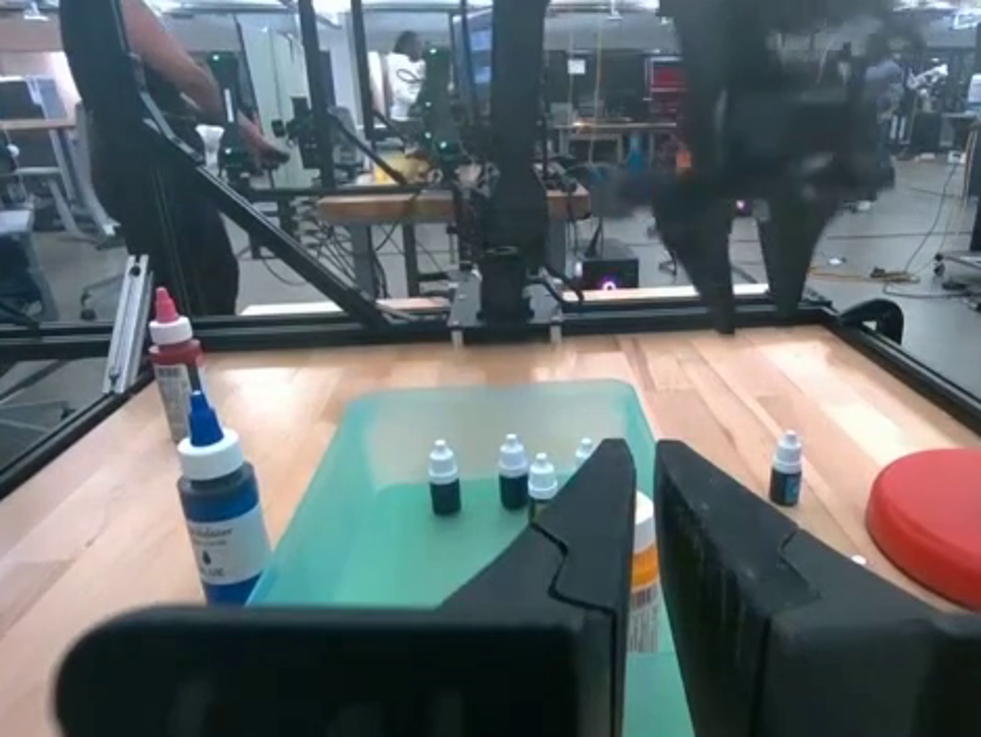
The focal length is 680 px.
In the camera view, is neither 'the gripper is left of the red-capped bottle at (x=174, y=351)' nor 'the red-capped bottle at (x=174, y=351) is right of the gripper' false?
no
In the camera's view, which direction should the gripper travel to reach the red-capped bottle at (x=174, y=351), left or right?
left
To extend this photo's scene beyond the gripper, continuing away from the tall blue bottle at (x=216, y=487), should I add canvas on the left or right edge?
right
